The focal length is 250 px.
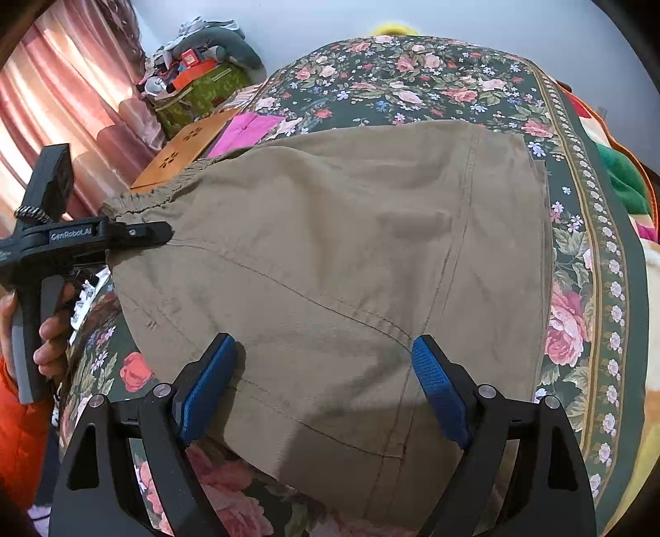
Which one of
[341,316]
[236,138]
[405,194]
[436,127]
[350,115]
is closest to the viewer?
[341,316]

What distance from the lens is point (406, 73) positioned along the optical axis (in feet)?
1.36

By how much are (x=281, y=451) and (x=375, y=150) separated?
0.23m

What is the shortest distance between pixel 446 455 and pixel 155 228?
246 mm

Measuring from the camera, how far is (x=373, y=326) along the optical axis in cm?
11.9

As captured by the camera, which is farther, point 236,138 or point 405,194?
point 236,138

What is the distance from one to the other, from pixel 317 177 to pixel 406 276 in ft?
0.34

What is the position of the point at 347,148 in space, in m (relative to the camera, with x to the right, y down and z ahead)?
(0.022, -0.114, 0.213)

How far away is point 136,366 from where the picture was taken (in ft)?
0.34

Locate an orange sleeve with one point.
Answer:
(21, 430)

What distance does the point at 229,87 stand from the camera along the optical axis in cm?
120.4

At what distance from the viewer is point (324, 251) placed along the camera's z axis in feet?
0.48

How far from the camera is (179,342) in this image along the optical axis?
0.12 m

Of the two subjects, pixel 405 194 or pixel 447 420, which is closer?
pixel 447 420

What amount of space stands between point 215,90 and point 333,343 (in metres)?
1.66

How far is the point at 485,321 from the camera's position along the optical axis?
0.372ft

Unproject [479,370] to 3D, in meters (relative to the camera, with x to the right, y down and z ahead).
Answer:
(0.076, 0.047, 0.100)

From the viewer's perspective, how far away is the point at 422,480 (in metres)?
0.07
